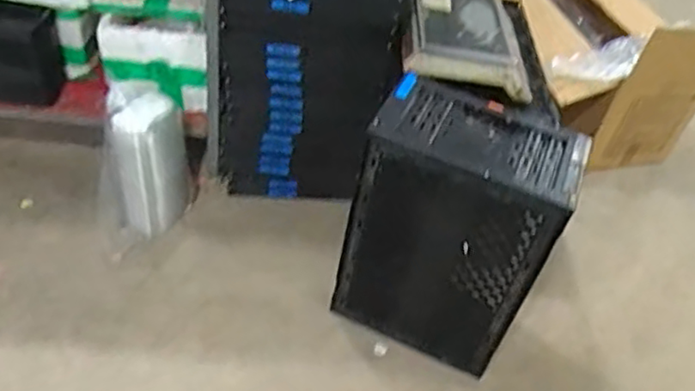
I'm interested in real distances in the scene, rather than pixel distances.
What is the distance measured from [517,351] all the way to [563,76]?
806 mm

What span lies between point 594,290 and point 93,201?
1371 mm

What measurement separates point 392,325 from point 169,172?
713 mm

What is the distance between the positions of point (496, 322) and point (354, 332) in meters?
0.362

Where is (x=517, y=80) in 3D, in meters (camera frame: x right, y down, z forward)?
(0.401, -0.272, 1.553)

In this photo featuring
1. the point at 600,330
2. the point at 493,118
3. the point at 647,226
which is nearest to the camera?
the point at 493,118

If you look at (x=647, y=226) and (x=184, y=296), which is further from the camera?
(x=647, y=226)

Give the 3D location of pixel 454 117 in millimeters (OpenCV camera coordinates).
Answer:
(213, -156, 1315)

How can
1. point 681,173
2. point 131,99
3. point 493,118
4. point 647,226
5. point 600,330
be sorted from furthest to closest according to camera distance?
point 681,173, point 647,226, point 600,330, point 131,99, point 493,118

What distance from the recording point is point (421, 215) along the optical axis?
132.0cm

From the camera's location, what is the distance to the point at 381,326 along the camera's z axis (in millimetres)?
1568

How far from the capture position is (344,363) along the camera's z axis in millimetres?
1534

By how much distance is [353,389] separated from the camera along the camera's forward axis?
4.860ft

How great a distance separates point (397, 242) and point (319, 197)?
0.530m

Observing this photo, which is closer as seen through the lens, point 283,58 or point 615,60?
point 283,58

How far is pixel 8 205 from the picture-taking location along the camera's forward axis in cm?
172.1

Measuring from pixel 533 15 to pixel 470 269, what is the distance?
1327mm

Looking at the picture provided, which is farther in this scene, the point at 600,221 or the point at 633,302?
the point at 600,221

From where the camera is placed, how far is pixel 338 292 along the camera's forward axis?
5.111ft

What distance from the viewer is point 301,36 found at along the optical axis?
1.531 meters

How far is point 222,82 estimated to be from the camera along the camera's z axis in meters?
1.602

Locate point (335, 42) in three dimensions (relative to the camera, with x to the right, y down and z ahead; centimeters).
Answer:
(-2.8, -36.2, 155.6)

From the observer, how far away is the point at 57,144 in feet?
6.193
